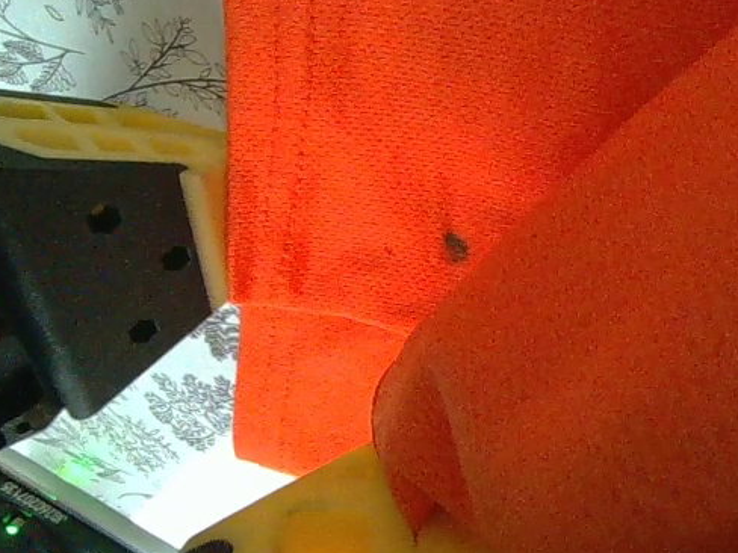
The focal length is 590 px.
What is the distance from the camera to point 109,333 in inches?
4.74

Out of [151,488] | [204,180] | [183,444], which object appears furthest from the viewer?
[151,488]

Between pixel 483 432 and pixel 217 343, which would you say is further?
pixel 217 343

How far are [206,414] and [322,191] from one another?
0.438 feet

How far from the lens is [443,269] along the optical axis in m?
0.133

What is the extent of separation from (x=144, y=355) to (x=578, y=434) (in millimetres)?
95

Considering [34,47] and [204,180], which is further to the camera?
[34,47]

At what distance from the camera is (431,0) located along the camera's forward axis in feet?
0.340

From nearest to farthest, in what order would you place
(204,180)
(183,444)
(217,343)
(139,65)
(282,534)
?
(282,534) → (204,180) → (139,65) → (217,343) → (183,444)

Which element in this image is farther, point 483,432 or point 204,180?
point 204,180

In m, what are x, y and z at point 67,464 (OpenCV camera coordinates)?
(-0.153, 0.096, 0.315)

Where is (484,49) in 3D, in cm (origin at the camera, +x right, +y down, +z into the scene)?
(2.1, -4.2, 10.6)

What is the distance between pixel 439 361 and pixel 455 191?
52mm

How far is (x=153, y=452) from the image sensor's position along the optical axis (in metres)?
0.266

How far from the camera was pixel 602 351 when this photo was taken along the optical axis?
0.228 feet

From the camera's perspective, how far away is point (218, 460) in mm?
245

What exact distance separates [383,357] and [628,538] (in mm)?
98

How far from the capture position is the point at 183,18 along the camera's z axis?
0.464 feet

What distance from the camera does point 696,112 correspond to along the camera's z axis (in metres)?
0.077

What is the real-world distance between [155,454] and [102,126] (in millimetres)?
178

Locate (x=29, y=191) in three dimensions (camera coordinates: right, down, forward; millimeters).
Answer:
(-56, -14, 99)

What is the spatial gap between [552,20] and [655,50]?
0.73 inches

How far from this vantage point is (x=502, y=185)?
0.120 m
